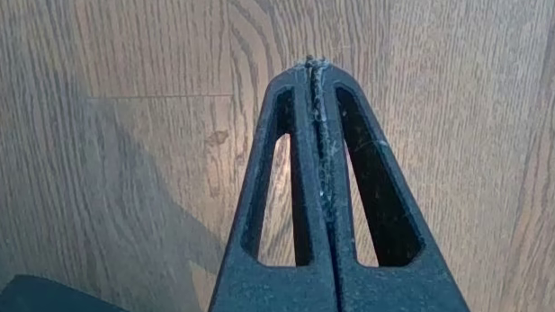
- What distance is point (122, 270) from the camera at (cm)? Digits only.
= 56.0
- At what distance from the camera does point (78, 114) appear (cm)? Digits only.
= 48.4
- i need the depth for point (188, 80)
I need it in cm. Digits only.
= 46.6
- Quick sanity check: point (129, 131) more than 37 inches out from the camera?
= no
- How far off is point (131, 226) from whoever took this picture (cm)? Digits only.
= 53.5
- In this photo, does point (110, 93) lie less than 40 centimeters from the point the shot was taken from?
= no
